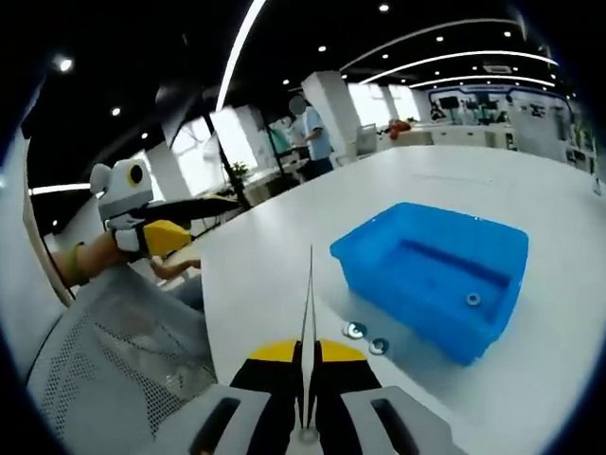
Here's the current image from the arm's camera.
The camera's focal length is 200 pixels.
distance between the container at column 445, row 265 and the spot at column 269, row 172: 2.185 m
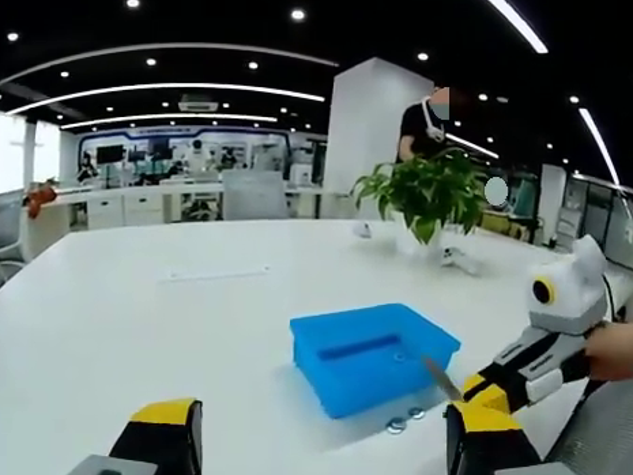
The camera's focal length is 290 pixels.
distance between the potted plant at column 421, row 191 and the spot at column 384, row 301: 0.340 m
